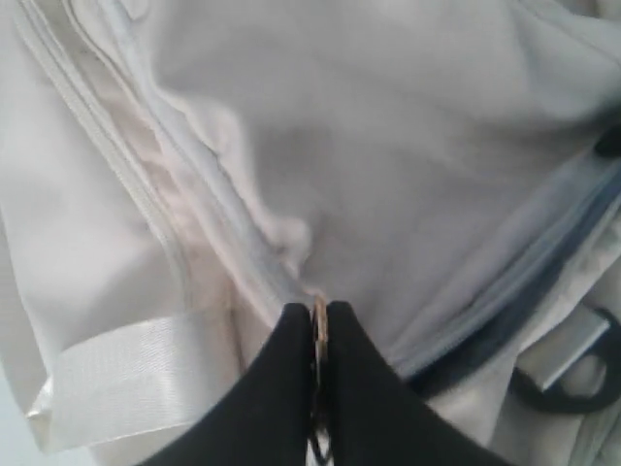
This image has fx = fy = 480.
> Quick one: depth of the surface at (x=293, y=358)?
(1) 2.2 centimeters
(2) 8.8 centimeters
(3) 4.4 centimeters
2
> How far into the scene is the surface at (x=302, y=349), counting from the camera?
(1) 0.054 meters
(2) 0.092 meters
2
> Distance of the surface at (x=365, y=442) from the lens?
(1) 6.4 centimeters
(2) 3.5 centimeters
1
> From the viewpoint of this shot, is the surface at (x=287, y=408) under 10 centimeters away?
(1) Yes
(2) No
1
